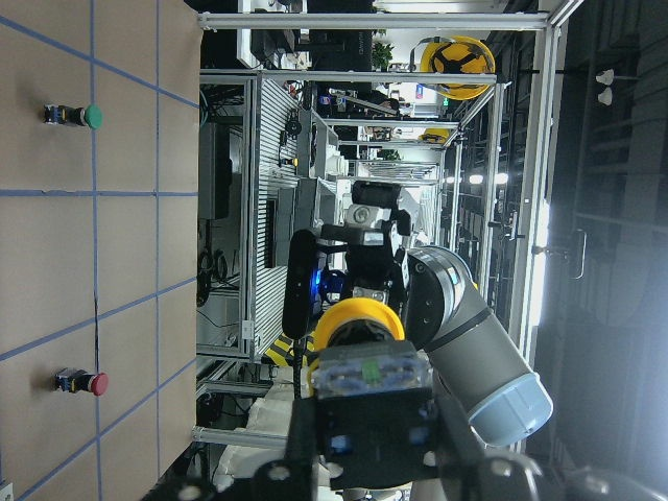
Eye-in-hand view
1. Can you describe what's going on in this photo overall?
The photo looks sideways into a workshop or lab, with a tan surface marked by a grid of blue lines on the left and two small push-button-like parts on it, one green and one red. A grey robot arm with a yellow ring near its end is in view, along with a blurry dark gripper at the bottom. Metal framing, equipment and bright lights fill the background.
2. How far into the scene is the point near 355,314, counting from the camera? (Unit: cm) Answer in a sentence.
In camera coordinates, the point near 355,314 has a depth of 20.4 cm.
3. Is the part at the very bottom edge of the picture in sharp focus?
No, the dark gripper part at the bottom edge is blurry.
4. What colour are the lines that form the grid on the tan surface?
The grid lines are blue.
